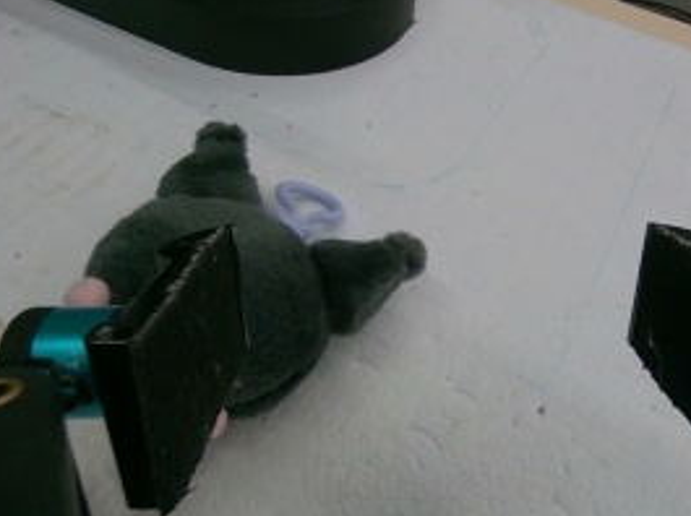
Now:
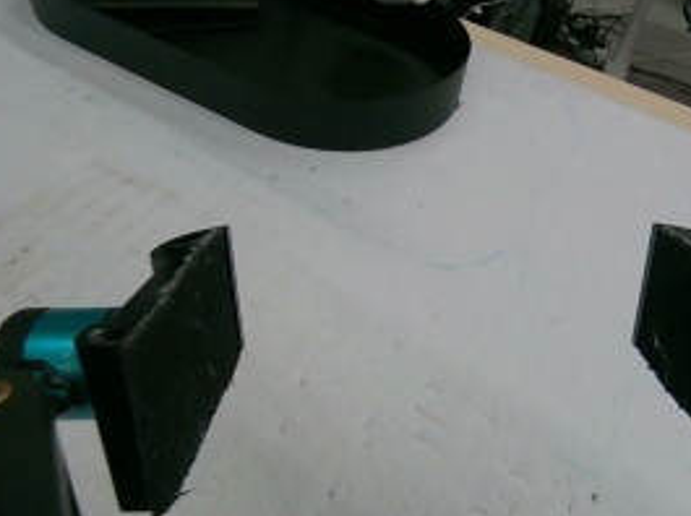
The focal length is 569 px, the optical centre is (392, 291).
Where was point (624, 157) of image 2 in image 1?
[589, 68]
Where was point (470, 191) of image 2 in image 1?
[422, 110]
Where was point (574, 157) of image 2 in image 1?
[536, 70]
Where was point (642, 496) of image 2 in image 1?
[592, 407]
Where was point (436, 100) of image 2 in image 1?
[387, 17]
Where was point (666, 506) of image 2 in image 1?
[617, 416]
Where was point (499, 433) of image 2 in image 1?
[443, 351]
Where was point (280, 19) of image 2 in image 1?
out of view
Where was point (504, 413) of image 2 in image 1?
[449, 330]
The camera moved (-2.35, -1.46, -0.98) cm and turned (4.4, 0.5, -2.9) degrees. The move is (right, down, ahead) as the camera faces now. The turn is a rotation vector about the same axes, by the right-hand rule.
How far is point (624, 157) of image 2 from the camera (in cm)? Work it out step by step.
Match in image 1: (589, 68)
Lens distortion: small
Without the rotation = (589, 68) rotated by (-4.4, -0.5, 2.9) degrees = (588, 127)
Parallax in x = 588 − 624 = -36 px
Pixels from centre = 588 − 392 = 196 px
Depth = (focal length × move right − pixels from centre × move ahead) / parallax = (569 × (-2.35) − 196 × (-0.98)) / (-36) = (-1337.15 − (-192.08)) / (-36) = -1145.07 / (-36) = 31.8 cm
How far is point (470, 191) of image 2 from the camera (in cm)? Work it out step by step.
Match in image 1: (422, 110)
Lens distortion: small
Without the rotation = (422, 110) rotated by (-4.4, -0.5, 2.9) degrees = (424, 159)
Parallax in x = 424 − 470 = -46 px
Pixels from centre = 424 − 392 = 32 px
Depth = (focal length × move right − pixels from centre × move ahead) / parallax = (569 × (-2.35) − 32 × (-0.98)) / (-46) = (-1337.15 − (-31.36)) / (-46) = -1305.79 / (-46) = 28.4 cm
